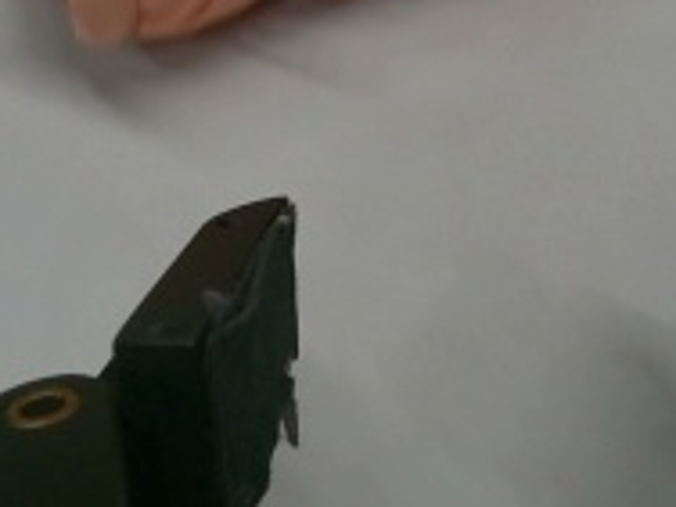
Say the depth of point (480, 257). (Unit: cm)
About 14.1 centimeters.
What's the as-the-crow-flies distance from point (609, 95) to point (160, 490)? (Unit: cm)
About 11.6 centimeters.
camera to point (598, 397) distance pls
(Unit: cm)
About 12.6 centimeters.
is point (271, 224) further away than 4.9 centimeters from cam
Yep.
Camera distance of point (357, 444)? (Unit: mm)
About 131 millimeters.
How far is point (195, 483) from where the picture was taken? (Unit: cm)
About 7.2 centimeters.
